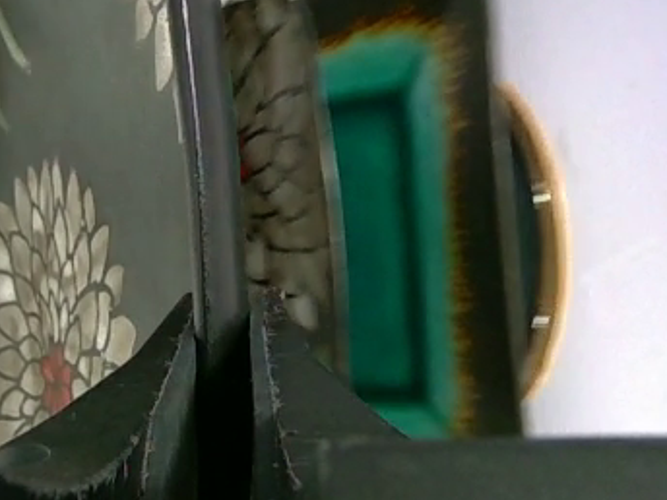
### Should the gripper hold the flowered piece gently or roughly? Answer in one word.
Gently

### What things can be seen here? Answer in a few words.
Flowered plates, teal plate, tan-rimmed round item, gripper fingers

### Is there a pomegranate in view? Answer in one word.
No

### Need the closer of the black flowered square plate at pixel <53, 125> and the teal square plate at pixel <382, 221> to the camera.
the black flowered square plate

